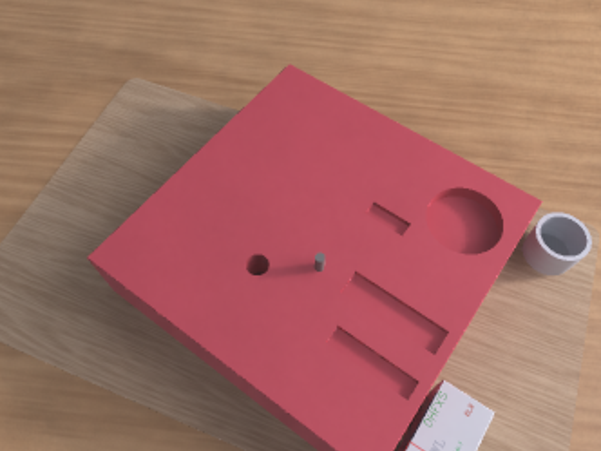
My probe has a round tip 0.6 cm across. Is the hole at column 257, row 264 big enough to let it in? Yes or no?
yes
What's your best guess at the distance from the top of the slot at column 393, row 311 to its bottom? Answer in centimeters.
0.4 cm
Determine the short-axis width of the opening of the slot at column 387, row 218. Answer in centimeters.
1.1 cm
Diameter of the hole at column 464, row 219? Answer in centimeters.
4.8 cm
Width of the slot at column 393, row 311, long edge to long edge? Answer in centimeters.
1.6 cm
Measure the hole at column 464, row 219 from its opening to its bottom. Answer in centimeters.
1.0 cm
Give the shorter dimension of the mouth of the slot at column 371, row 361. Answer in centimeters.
1.2 cm
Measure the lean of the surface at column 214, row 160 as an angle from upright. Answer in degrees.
90°
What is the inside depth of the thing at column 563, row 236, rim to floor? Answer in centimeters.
2.4 cm
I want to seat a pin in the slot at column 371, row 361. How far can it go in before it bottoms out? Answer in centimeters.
0.4 cm
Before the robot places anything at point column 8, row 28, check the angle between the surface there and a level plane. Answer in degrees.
0°
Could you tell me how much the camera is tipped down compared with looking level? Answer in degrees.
61°
